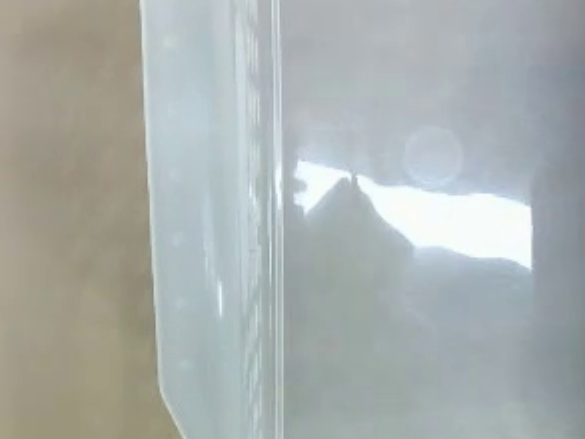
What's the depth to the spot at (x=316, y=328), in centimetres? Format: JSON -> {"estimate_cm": 21.5}
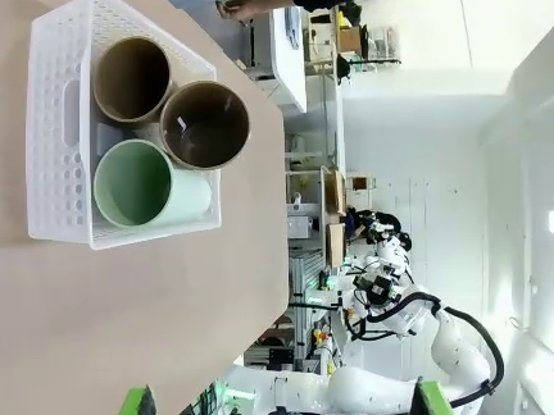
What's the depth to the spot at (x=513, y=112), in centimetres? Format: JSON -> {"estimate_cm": 450.4}
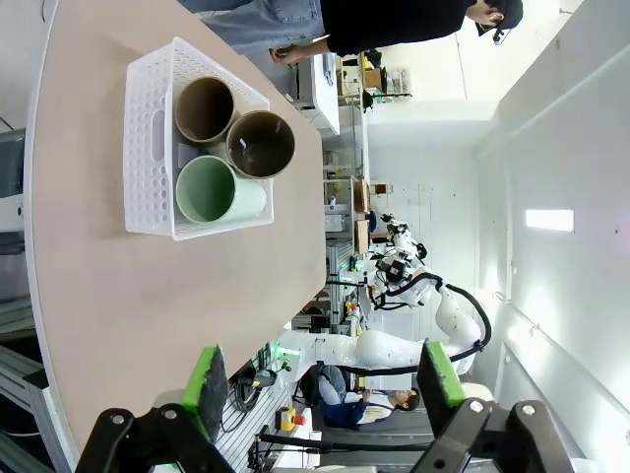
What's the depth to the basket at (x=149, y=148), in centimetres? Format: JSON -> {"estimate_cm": 37.4}
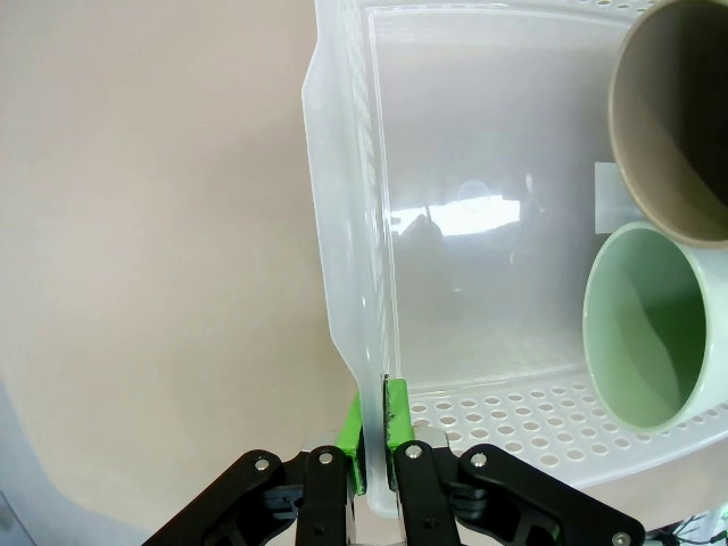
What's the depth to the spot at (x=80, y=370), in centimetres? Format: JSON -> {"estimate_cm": 24.1}
